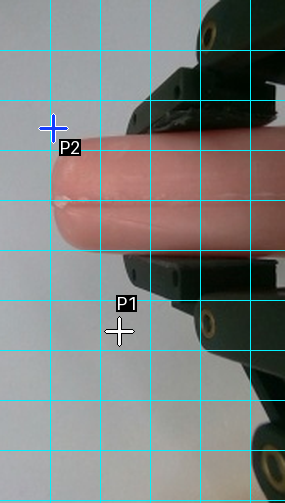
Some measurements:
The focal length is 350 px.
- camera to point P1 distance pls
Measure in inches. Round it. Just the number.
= 9
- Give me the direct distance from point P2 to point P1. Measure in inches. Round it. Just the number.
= 6
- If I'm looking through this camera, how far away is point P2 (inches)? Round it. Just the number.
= 10
